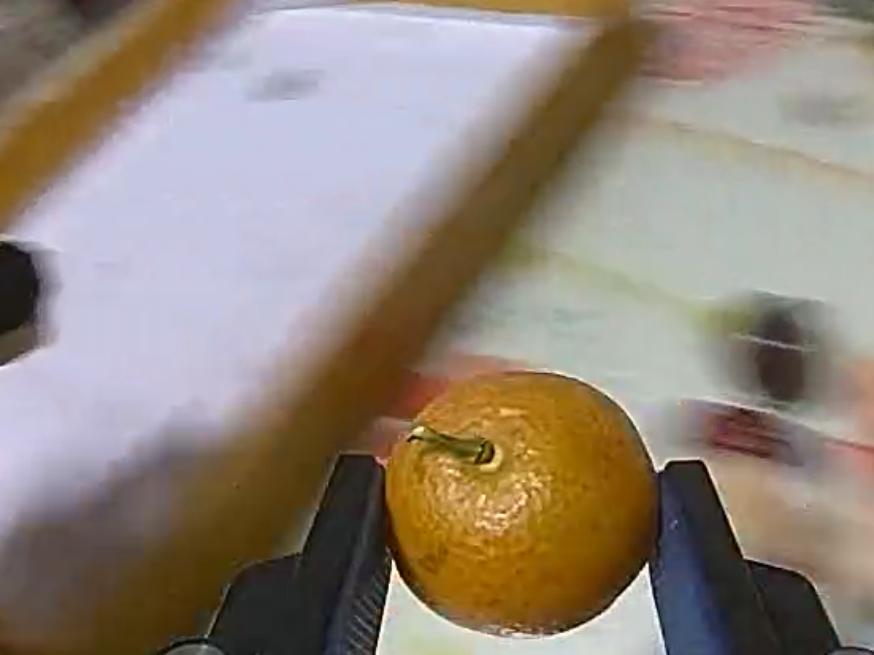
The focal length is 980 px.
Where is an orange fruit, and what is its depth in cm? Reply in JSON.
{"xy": [521, 494], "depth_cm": 10.6}
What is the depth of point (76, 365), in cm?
32.9
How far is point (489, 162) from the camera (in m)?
0.301
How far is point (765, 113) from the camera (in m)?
0.338
